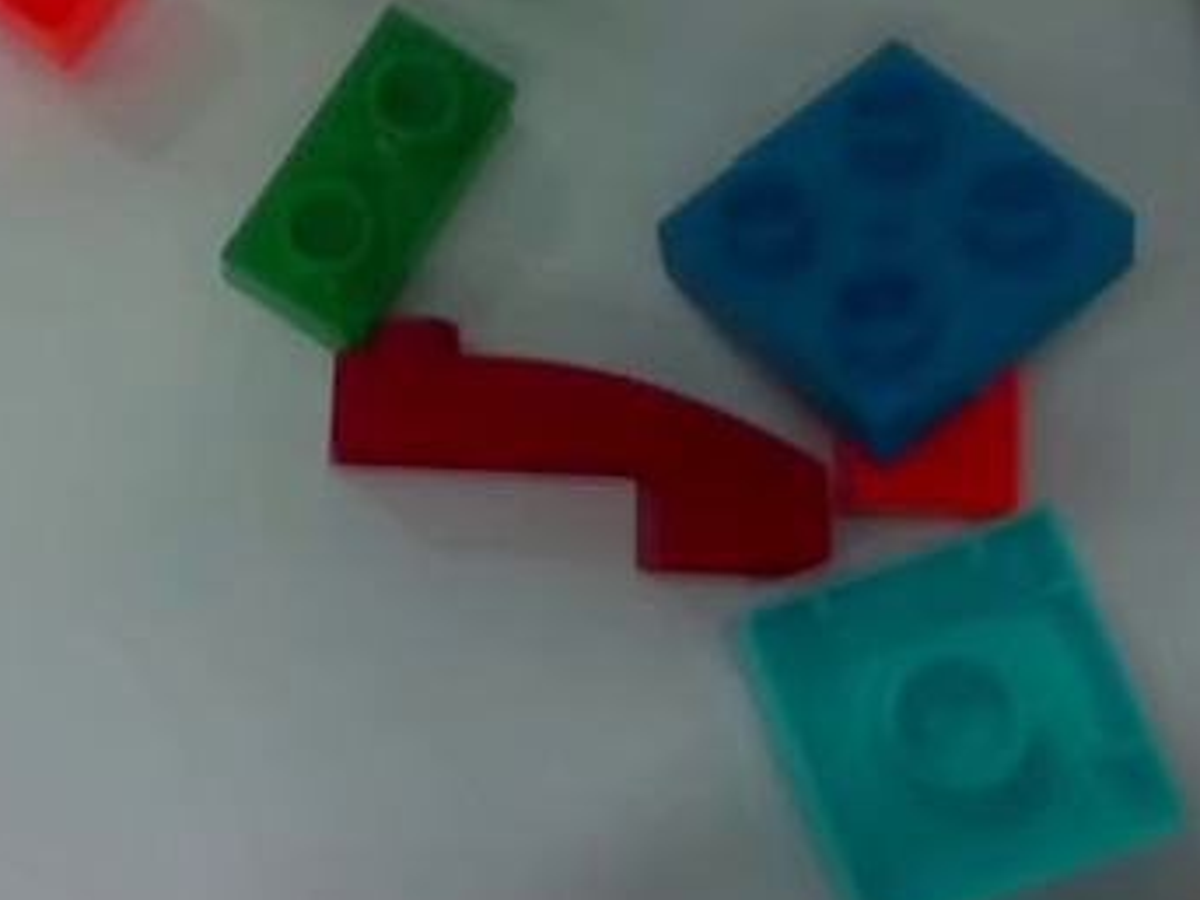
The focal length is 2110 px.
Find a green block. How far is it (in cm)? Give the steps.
Location: (341, 225)
Opposite edges: (283, 312), (457, 50)
Apparent size = √((457 − 283)² + (312 − 50)²) = 315 px
Physical size ≈ 3.2 cm
Depth = focal length × physical size ÷ apparent size = 2110 × 3.2 ÷ 315 = 21.4 cm
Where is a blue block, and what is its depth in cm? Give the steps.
Location: (900, 239)
Opposite edges: (760, 359), (1027, 133)
Apparent size = √((1027 − 760)² + (359 − 133)²) = 350 px
Physical size ≈ 3.3 cm
Depth = focal length × physical size ÷ apparent size = 2110 × 3.3 ÷ 350 = 19.9 cm
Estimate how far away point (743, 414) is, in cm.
21.4
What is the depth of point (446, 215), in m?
0.22
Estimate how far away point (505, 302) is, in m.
0.22
